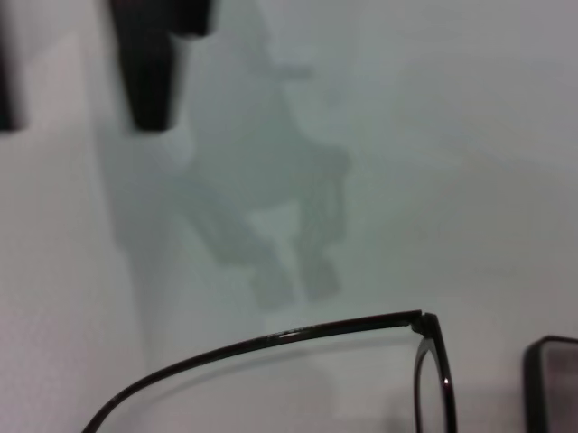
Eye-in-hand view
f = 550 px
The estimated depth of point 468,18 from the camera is 35 centimetres.
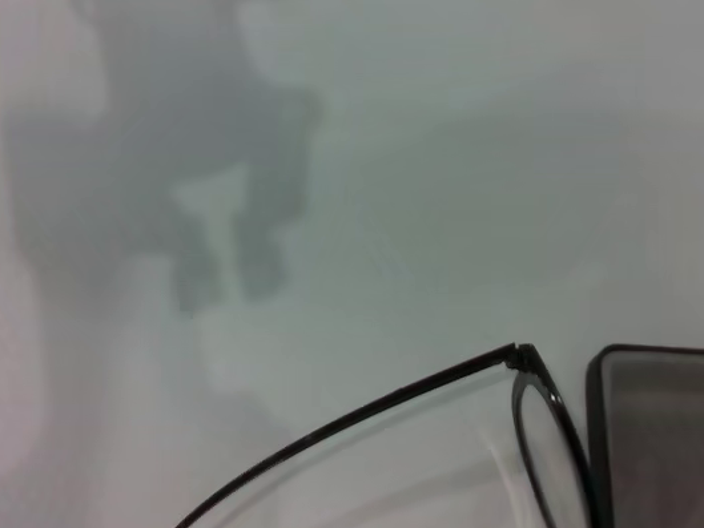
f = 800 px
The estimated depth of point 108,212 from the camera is 32 centimetres.
